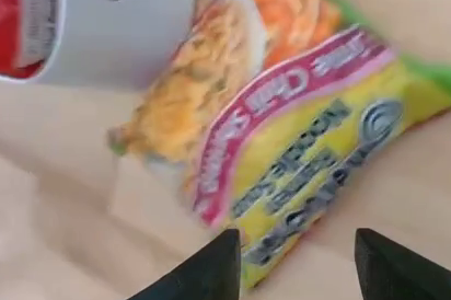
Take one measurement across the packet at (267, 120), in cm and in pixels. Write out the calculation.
True size ~ 11.2 cm
Edges: (185, 199), (367, 26)
Size in the image = sqrt((367 - 185)**2 + (199 - 26)**2) = 251 px
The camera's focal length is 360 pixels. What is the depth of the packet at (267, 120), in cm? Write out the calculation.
Distance from the camera = focal length * true size / size in the image = 360 * 11.2 / 251 = 16.1 cm
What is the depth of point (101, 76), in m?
0.16
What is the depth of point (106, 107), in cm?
23.6
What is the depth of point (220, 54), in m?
0.16
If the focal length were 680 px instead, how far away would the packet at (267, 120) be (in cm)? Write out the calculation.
Distance from the camera = focal length * true size / size in the image = 680 * 11.2 / 251 = 30.3 cm
